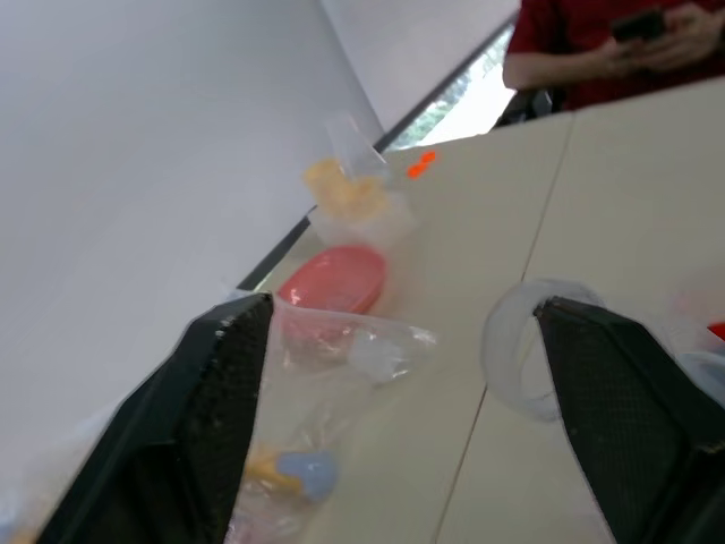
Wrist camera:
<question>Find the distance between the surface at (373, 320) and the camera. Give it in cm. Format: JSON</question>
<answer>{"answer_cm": 39.2}</answer>
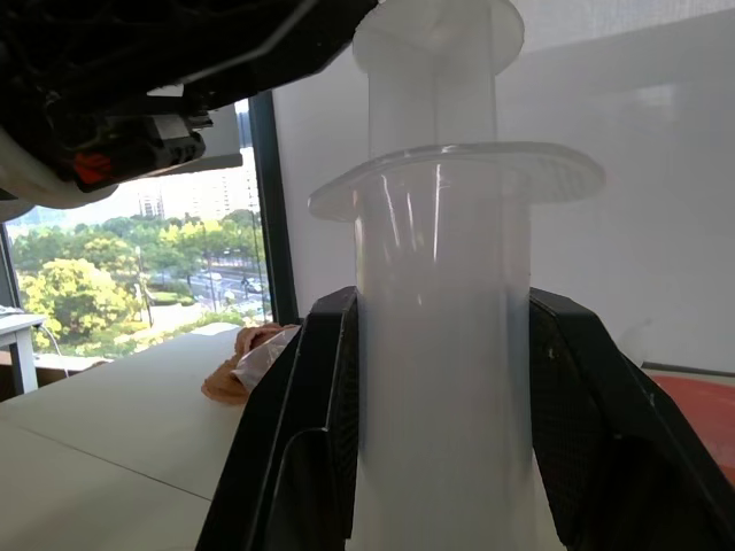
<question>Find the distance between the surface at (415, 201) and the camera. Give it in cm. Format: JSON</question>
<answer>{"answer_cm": 8.2}</answer>
